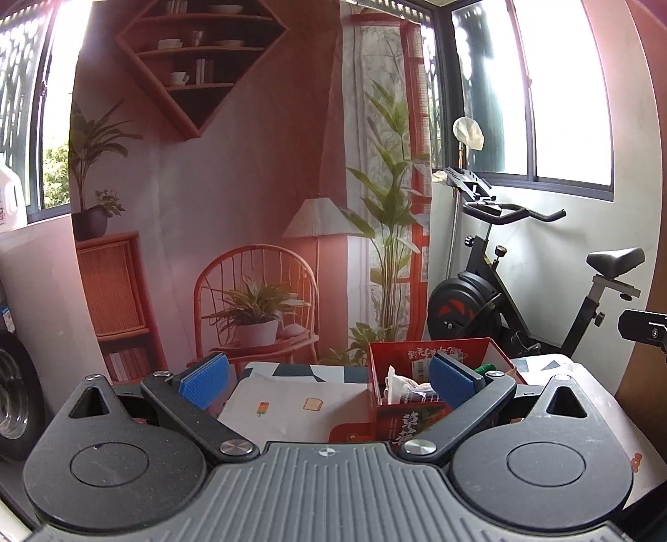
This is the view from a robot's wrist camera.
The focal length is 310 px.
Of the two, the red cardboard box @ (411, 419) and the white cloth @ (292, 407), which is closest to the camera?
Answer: red cardboard box
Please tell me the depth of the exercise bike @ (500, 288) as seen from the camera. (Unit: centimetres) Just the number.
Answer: 120.2
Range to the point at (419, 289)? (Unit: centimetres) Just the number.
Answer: 123.8
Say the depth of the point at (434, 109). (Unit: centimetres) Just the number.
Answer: 169.8
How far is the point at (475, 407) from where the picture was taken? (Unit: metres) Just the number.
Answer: 0.075
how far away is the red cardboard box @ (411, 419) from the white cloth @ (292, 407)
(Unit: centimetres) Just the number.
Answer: 29.8
